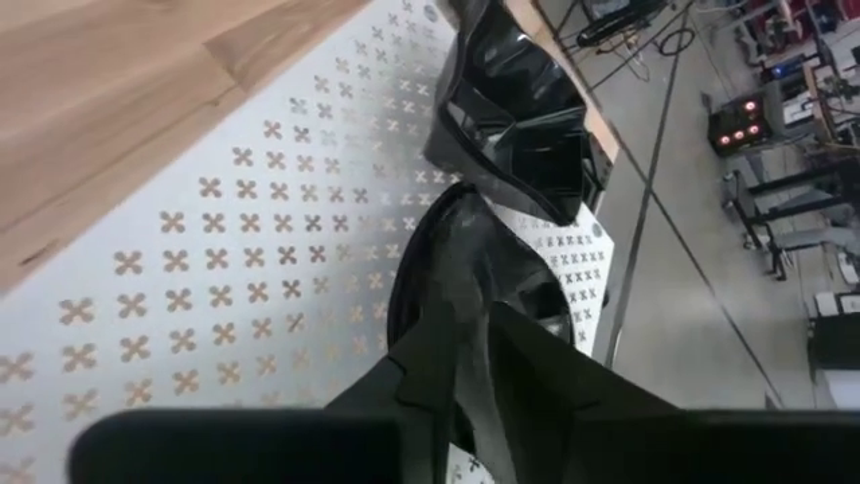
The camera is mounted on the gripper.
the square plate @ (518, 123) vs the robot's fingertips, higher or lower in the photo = Higher
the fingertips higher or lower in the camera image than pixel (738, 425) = Higher
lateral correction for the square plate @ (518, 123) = Right
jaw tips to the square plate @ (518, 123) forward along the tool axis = 0.15 metres
